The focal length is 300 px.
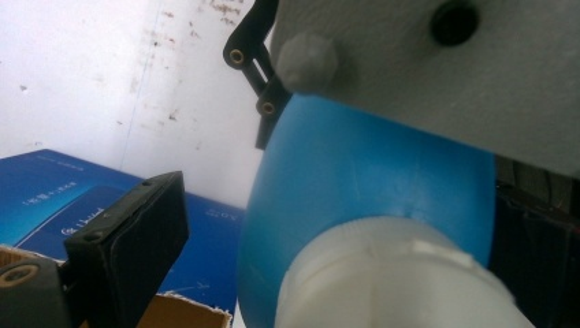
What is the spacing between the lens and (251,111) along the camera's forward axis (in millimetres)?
326

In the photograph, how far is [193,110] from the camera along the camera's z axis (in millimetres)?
324

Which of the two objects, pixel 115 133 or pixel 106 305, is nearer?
pixel 106 305

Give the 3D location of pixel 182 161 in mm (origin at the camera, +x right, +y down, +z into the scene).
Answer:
(-123, -3, 338)

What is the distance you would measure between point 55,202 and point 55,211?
0.013m

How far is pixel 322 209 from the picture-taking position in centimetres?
6.5

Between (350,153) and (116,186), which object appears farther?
(116,186)

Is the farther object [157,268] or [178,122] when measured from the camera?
[178,122]

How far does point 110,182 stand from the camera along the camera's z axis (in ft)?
1.002

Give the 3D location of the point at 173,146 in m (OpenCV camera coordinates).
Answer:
(-0.132, -0.020, 0.334)

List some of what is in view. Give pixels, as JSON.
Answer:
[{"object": "white cap", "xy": [383, 280]}]

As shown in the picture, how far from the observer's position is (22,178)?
0.848 feet

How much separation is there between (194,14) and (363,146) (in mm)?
298

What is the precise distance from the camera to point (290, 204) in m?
0.069

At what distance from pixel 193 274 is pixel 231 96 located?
0.608 feet

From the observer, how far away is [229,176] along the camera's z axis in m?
0.345

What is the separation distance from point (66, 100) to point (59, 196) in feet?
0.404

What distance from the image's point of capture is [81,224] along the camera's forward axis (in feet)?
0.748
